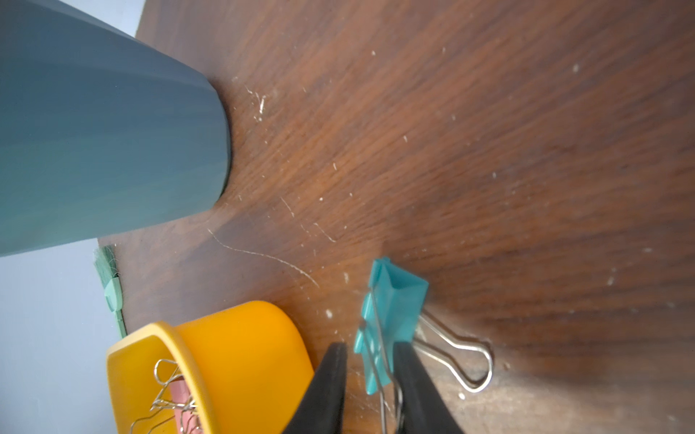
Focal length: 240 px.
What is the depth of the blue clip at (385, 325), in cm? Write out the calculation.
Physical size: about 5.4 cm
Opposite edges: (367, 392), (402, 269)
Size in pixels = sqrt((402 - 367)^2 + (392 - 269)^2) = 128 px
Distance = focal length * physical size / size in pixels = 240 * 5.4 / 128 = 10.1 cm
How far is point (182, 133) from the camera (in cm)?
15.6
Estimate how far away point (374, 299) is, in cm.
10.5
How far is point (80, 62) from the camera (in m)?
0.116
